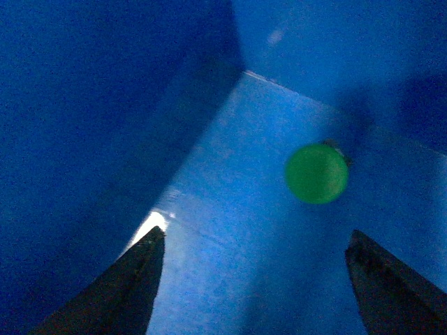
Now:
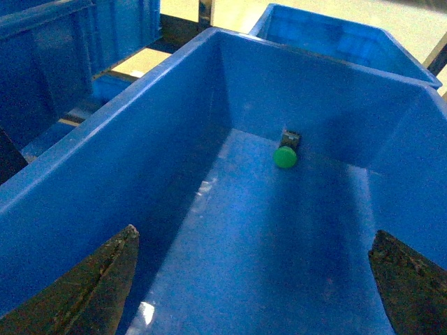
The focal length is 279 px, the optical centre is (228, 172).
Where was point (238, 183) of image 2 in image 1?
[229, 184]
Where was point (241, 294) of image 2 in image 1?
out of view
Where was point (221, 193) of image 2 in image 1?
[194, 203]
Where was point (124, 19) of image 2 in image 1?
out of view
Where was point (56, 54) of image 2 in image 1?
out of view
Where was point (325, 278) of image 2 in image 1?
out of view
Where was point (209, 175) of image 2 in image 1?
[183, 165]
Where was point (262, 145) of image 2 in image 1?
[291, 107]
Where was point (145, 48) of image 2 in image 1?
out of view
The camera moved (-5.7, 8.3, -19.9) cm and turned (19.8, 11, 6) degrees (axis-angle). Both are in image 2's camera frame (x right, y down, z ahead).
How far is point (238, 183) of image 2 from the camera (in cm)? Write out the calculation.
Match in image 1: (229, 184)
Lens distortion: small
Without the rotation = (229, 184) rotated by (-19.8, -11, -6) degrees = (179, 290)
Parallax in y = 290 − 183 = 107 px
Pixels from centre = 290 − 172 = 118 px
Depth = (focal length × move down − pixels from centre × move ahead) ÷ parallax = (279 × 8.3 − 118 × (-19.9)) ÷ 107 = (2315.7 − (-2348.2)) ÷ 107 = 4663.9 ÷ 107 = 43.6 cm
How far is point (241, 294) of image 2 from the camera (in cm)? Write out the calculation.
Match in image 1: out of view, so can't triangulate
Depth by eye ≈ 30.8 cm
